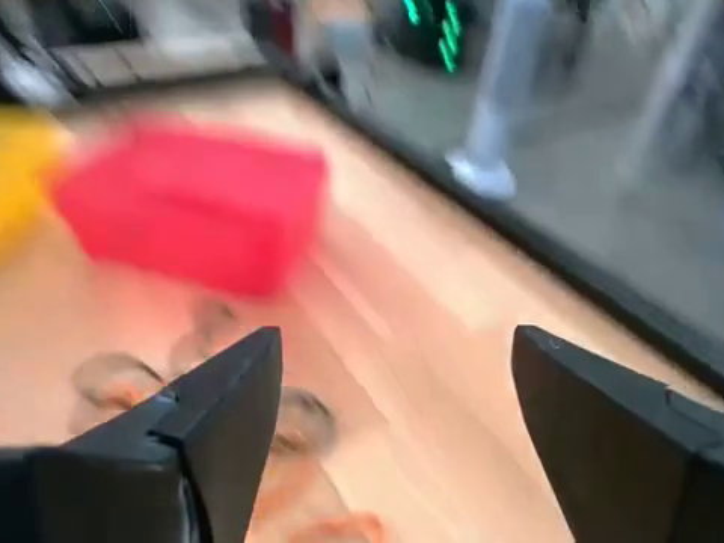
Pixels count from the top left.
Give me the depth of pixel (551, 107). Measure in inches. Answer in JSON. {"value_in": 115.2}
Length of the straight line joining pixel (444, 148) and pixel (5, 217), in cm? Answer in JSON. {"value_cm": 221.0}
